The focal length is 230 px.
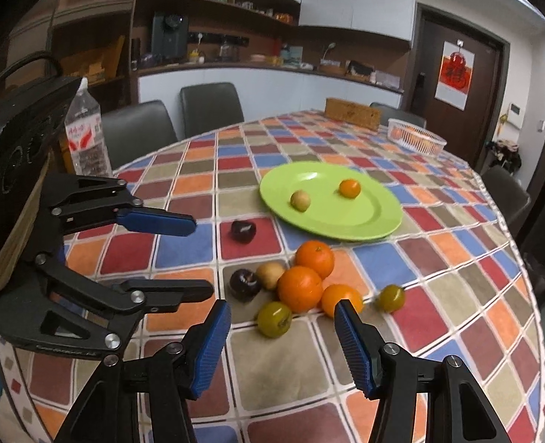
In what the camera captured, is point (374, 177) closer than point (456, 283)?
No

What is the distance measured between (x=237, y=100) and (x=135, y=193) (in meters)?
1.044

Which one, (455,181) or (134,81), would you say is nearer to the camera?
(455,181)

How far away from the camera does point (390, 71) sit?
1572 millimetres

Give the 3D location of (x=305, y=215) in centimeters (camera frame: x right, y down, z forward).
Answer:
(4.3, -0.8, 30.1)

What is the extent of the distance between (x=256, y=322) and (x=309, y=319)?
0.046 m

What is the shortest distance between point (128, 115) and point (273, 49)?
1.887 metres

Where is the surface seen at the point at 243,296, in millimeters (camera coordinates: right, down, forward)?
(-25, 63, 188)

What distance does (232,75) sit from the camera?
117.2cm

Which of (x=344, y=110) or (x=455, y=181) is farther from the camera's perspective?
(x=344, y=110)

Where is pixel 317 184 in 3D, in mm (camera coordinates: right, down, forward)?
(74, -63, 379)

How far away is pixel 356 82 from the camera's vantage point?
1.613 m

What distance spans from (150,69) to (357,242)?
1083 millimetres

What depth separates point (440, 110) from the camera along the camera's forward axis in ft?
5.298

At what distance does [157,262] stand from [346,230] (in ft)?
0.729

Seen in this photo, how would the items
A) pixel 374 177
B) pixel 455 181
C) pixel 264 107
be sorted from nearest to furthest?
1. pixel 374 177
2. pixel 455 181
3. pixel 264 107

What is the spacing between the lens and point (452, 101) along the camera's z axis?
148.4cm

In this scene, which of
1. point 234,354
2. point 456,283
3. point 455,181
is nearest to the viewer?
point 234,354

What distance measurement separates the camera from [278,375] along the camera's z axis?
0.474 feet

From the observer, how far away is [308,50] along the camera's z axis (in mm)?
1852

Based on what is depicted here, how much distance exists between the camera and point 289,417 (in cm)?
11.7

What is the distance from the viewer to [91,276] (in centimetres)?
20.0

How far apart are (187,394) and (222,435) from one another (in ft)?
0.311
